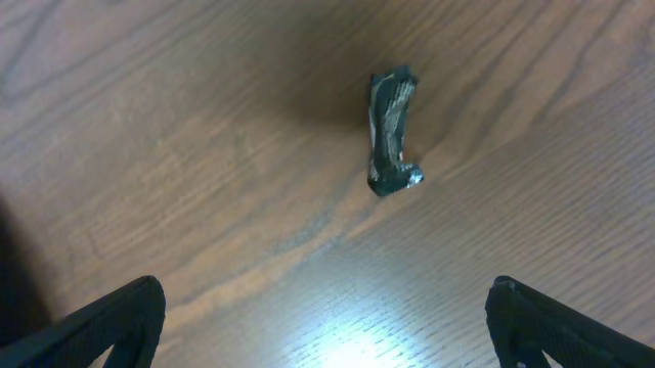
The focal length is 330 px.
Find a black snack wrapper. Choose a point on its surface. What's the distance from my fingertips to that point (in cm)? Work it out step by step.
Where the fingertips would meet: pixel (323, 304), depth: about 9.5 cm
Black snack wrapper: pixel (394, 175), depth: about 20.2 cm
Forward = object depth - fingertip depth = 20.2 - 9.5 = 10.7 cm
Right of the fingertips: about 4.3 cm
Down from the fingertips: about -3.9 cm
Distance = sqrt(forward^2 + right^2 + down^2) = sqrt(10.7^2 + 4.3^2 + (-3.9)^2) = 12.2 cm
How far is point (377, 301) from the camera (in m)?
0.22
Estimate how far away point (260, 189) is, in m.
0.24
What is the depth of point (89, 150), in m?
0.26
